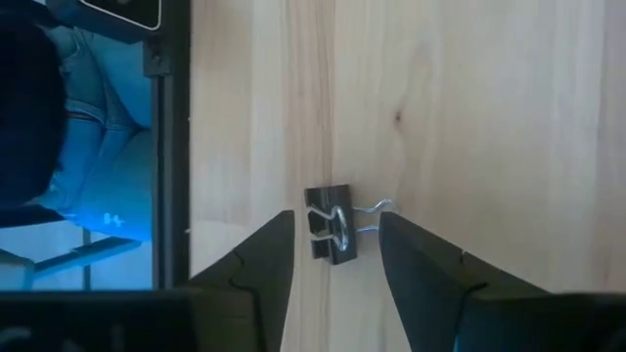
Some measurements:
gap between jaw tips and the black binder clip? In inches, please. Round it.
1
